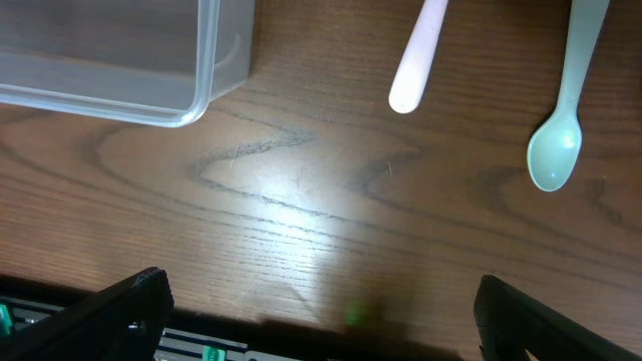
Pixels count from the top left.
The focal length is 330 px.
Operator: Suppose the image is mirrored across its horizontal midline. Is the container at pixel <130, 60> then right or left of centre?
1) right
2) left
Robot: 2
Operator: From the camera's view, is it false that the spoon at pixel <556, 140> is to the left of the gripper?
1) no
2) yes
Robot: 2
